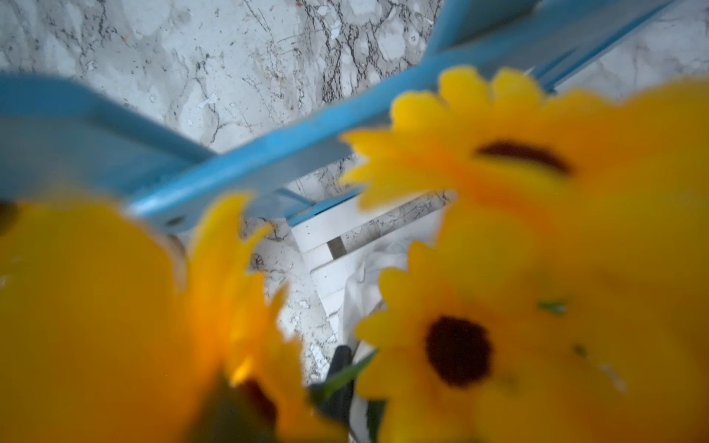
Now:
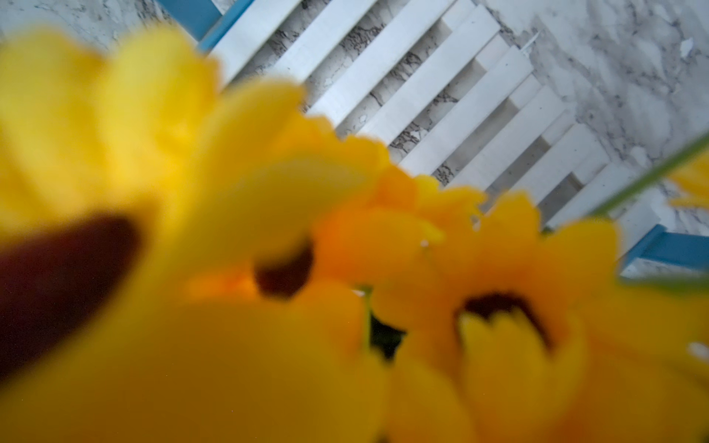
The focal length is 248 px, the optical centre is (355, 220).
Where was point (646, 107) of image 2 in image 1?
out of view
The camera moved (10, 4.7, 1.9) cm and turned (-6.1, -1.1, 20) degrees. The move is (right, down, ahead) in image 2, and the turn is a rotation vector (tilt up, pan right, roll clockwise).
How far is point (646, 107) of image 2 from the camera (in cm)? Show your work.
Match in image 1: out of view, so can't triangulate
Depth ≈ 17.4 cm
